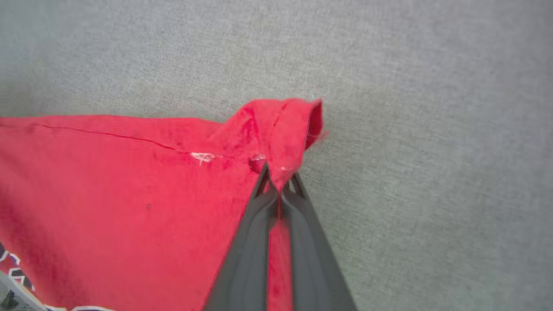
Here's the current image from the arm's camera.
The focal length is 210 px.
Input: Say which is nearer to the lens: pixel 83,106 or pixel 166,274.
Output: pixel 166,274
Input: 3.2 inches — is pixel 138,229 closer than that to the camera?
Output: no
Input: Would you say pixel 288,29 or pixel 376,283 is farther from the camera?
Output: pixel 288,29
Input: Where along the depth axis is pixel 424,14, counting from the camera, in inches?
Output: around 6.1 inches
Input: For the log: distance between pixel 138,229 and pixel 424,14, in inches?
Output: around 10.5 inches
